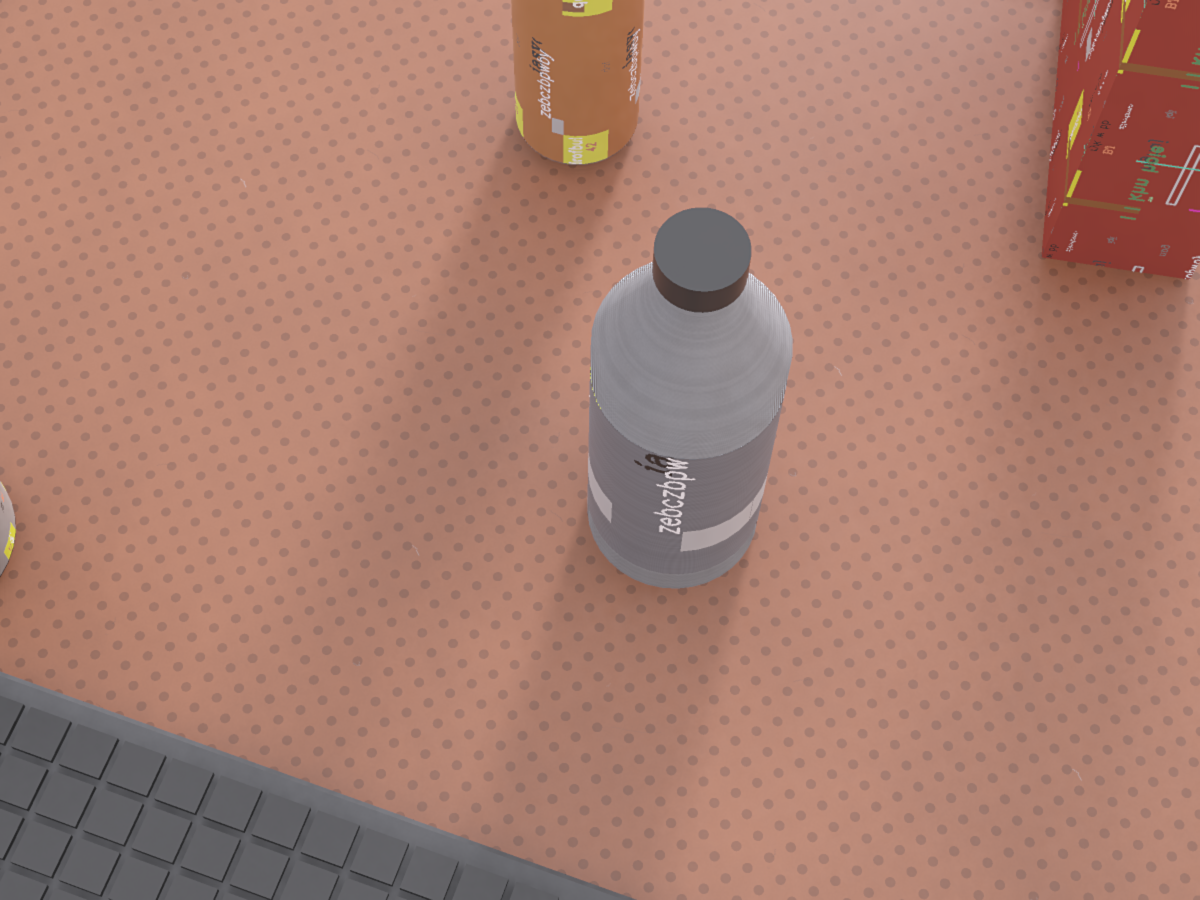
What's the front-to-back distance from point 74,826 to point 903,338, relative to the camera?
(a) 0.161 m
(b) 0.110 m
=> (b) 0.110 m
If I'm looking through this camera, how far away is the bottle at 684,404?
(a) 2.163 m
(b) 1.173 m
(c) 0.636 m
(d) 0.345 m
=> (c) 0.636 m
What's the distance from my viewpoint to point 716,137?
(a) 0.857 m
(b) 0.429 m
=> (a) 0.857 m
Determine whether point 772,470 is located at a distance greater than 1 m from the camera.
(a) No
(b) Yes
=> (a) No
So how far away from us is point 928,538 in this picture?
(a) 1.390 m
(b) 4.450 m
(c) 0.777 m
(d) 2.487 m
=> (c) 0.777 m
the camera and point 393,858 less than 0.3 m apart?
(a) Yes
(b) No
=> (b) No
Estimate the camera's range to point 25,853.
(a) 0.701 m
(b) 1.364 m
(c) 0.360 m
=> (a) 0.701 m
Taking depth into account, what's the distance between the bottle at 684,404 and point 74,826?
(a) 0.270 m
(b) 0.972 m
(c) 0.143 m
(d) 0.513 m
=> (a) 0.270 m
